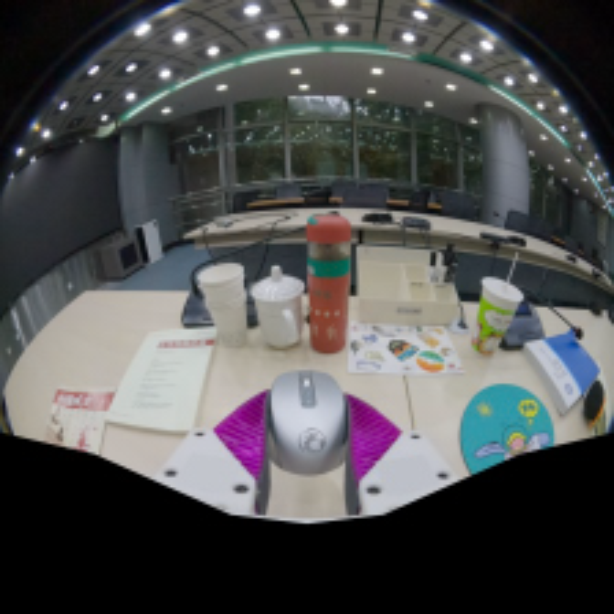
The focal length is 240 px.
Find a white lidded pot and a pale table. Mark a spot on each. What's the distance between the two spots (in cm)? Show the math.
White lidded pot: at (278, 308), depth ≈ 37.1 cm
Pale table: at (412, 398), depth ≈ 31.1 cm
Offset across the image ≈ 24.0 cm
Depth offset = 37.1 − 31.1 = 6.0 cm
Total distance = √(offset across the image² + depth offset²) = √(24.0² + 6.0²) = 24.7 cm
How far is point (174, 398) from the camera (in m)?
0.305
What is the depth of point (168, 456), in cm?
22.6
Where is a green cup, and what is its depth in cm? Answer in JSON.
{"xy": [497, 313], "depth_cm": 30.7}
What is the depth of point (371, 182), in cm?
445.2
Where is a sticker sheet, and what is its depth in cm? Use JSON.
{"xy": [407, 349], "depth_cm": 40.7}
